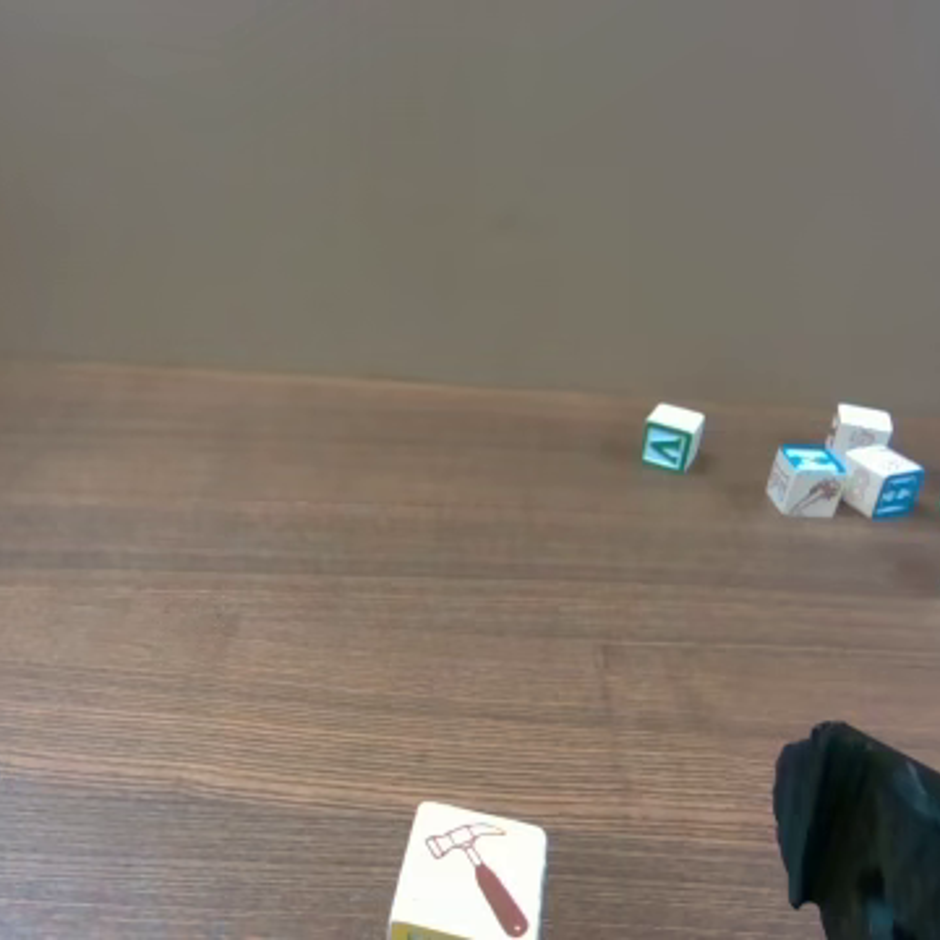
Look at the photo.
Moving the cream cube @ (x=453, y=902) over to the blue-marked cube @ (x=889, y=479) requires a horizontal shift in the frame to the right.
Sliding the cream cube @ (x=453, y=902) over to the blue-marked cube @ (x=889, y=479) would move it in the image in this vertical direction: up.
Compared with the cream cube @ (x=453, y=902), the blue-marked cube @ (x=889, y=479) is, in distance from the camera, farther.
